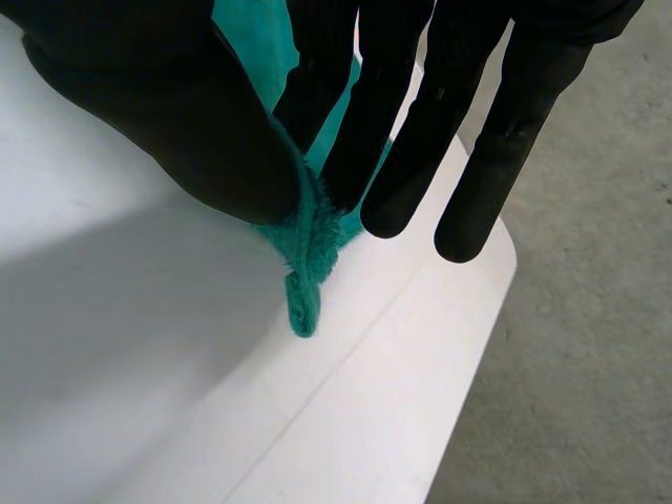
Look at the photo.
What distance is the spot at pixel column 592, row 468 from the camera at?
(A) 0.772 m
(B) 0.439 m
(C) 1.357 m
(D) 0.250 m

A

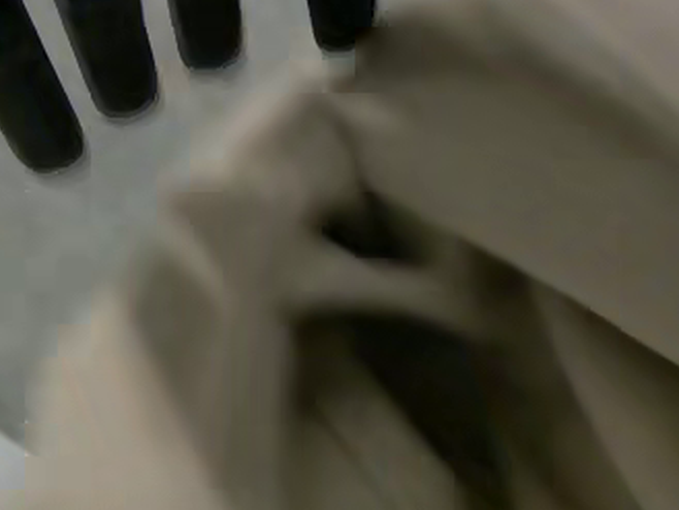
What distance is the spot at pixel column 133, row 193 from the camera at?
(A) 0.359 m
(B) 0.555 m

B

